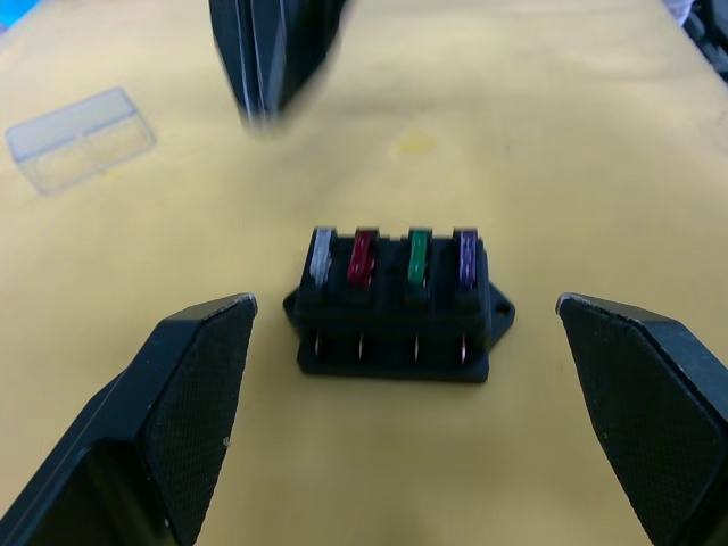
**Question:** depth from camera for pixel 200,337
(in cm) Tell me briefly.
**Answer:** The camera sees pixel 200,337 at a depth of 7.2 centimeters.

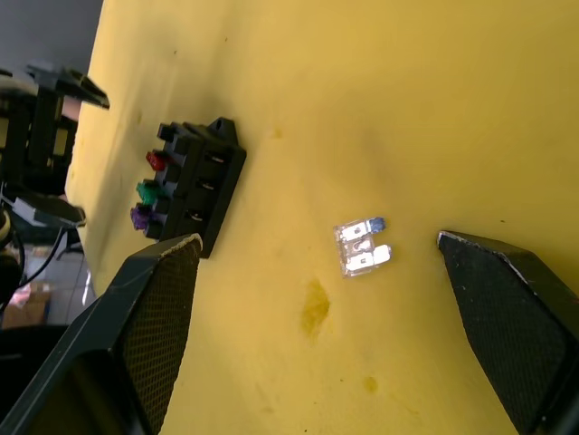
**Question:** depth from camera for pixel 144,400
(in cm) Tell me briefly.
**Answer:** The camera sees pixel 144,400 at a depth of 6.4 centimeters.

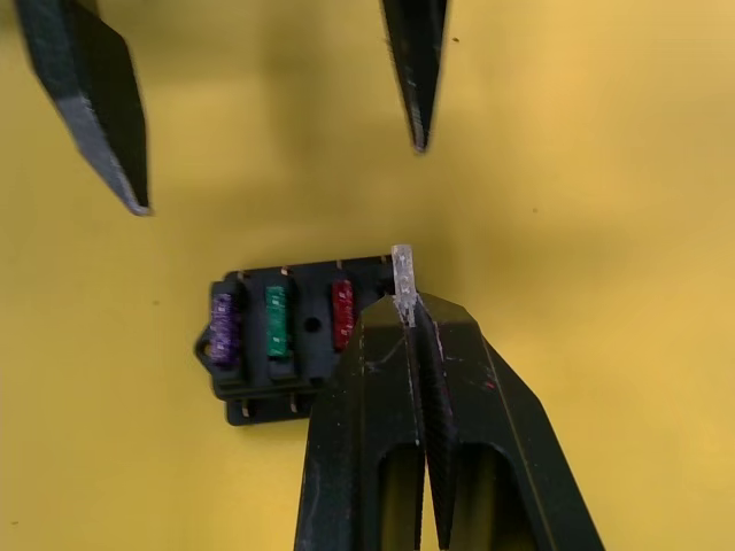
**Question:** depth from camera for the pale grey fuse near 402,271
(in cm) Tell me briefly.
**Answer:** The camera sees the pale grey fuse near 402,271 at a depth of 10.4 centimeters.

